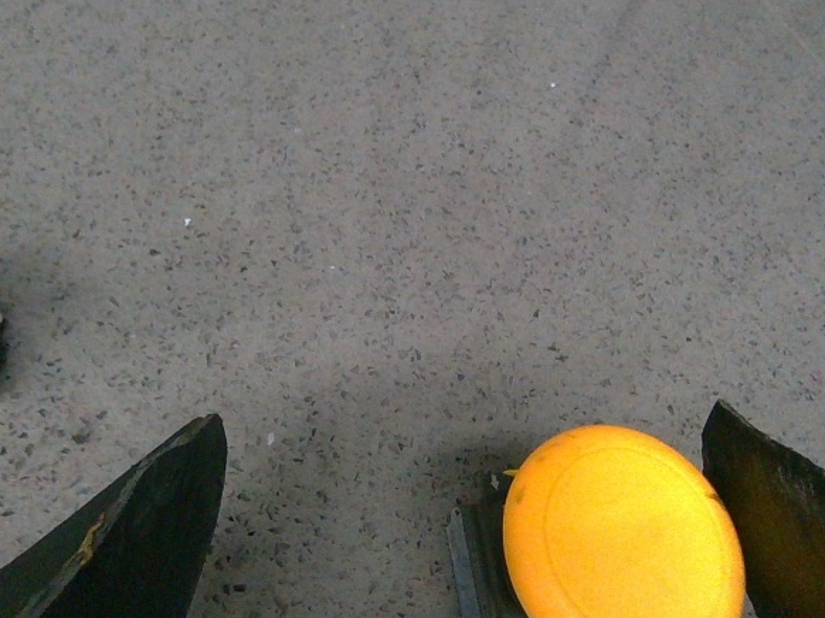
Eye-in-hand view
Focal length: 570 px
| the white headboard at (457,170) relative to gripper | white headboard not found |
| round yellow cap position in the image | (623,535) |
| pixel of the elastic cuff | no elastic cuff in this image |
